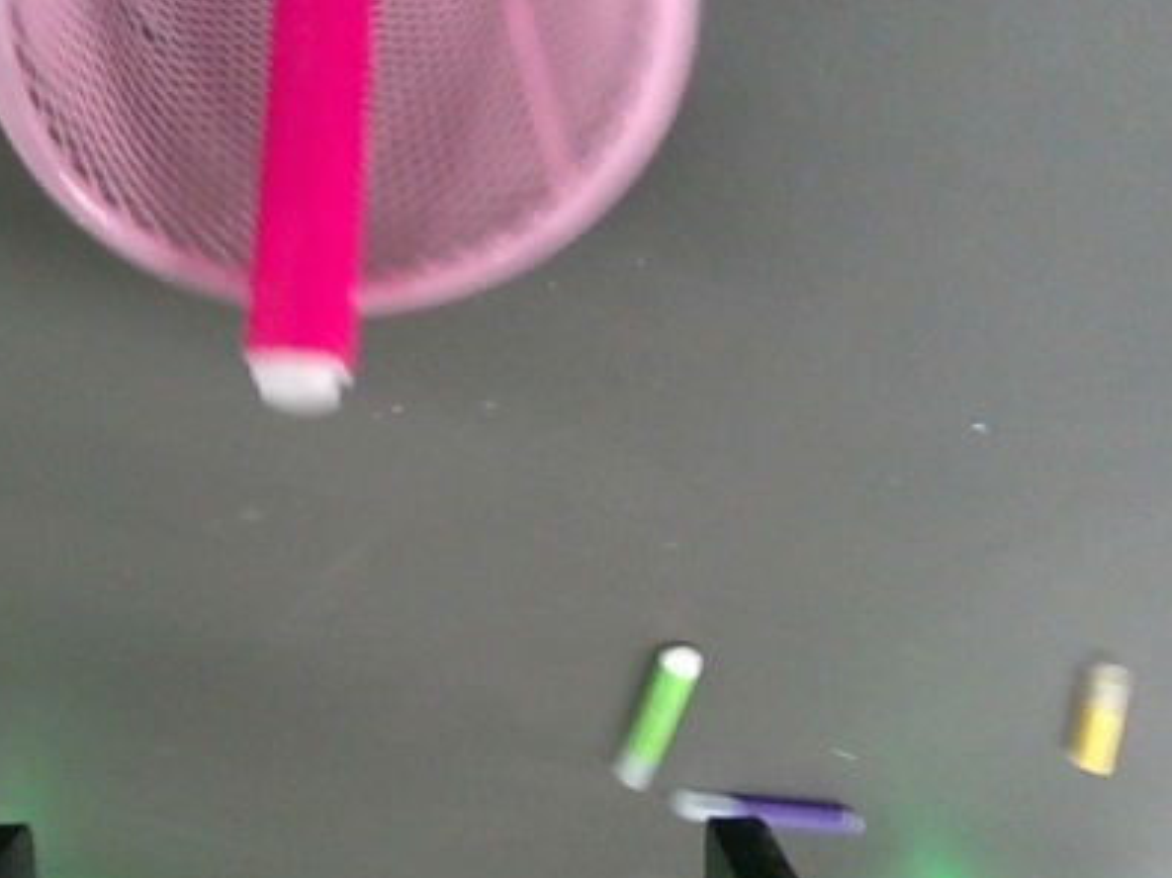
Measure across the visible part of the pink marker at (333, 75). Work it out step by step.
Real size ≈ 1.4 cm
Endpoints: (269, 71), (372, 78)
Apparent size = sqrt((372 - 269)^2 + (78 - 71)^2) = 103 px
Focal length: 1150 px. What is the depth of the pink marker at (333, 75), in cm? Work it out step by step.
Distance = focal length * real size / apparent size = 1150 * 1.4 / 103 = 15.6 cm
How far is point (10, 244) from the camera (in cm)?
28.5
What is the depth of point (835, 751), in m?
0.606
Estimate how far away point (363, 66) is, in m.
0.161
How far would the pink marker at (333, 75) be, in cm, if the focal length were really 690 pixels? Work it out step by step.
Distance = focal length * real size / apparent size = 690 * 1.4 / 103 = 9.4 cm
